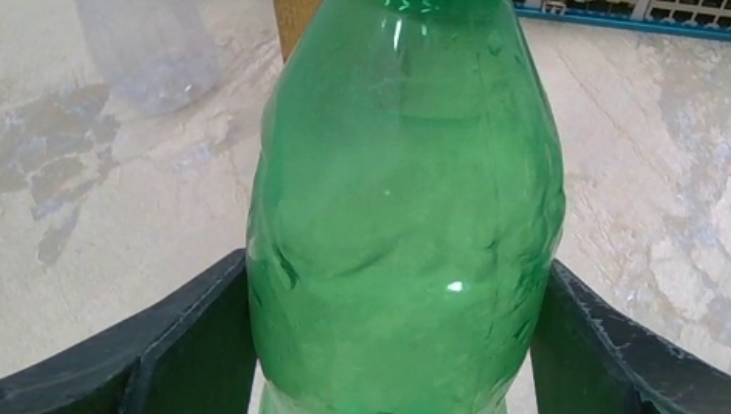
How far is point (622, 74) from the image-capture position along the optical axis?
390 millimetres

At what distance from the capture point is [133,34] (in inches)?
12.97

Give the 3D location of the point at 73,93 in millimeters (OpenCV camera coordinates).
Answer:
(-166, -66, 394)

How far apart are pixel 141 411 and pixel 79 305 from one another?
258 millimetres

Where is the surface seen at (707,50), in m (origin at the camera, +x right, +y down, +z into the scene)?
(0.217, -0.099, 0.398)

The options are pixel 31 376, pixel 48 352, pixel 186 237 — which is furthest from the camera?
pixel 186 237

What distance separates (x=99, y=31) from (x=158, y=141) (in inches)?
2.64

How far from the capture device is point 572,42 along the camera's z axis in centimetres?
40.5

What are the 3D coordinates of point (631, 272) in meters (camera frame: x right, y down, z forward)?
(0.131, 0.032, 0.321)

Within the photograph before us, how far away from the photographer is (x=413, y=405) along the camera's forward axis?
11.5 cm

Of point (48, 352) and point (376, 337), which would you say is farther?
point (48, 352)

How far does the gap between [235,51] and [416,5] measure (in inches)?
13.18

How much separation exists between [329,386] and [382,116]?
49 millimetres

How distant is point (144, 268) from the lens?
1.093ft

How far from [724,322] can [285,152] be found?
0.911 feet

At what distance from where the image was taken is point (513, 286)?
108 millimetres

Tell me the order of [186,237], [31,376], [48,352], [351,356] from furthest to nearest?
[186,237] > [48,352] > [351,356] > [31,376]

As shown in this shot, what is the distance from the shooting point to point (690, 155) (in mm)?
356

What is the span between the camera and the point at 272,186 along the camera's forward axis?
0.358 ft

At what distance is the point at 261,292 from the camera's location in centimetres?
12.1

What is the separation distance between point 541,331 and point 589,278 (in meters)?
0.20

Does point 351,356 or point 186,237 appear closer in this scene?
point 351,356

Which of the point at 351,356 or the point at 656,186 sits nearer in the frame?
the point at 351,356
